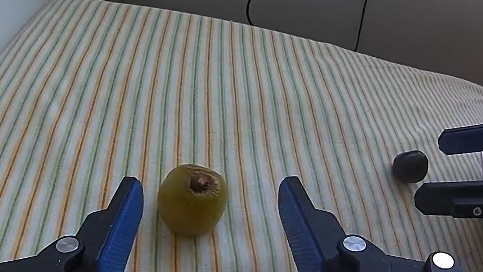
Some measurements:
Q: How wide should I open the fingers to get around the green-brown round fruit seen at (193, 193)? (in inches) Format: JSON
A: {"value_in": 1.2}
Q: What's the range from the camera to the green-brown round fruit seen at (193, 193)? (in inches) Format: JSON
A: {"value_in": 5.0}
